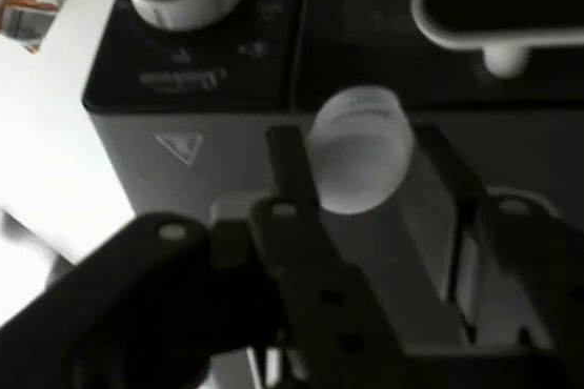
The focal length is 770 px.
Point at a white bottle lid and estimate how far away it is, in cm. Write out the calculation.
Position in the image: (360, 139)
Endpoints: (347, 90), (376, 206)
Size in the image = √((376 − 347)² + (206 − 90)²) = 120 px
Real size ≈ 2.6 cm
Distance = focal length × real size ÷ size in the image = 770 × 2.6 ÷ 120 = 16.7 cm
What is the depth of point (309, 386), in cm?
8.2
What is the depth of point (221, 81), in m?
0.25
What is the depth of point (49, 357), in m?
0.09
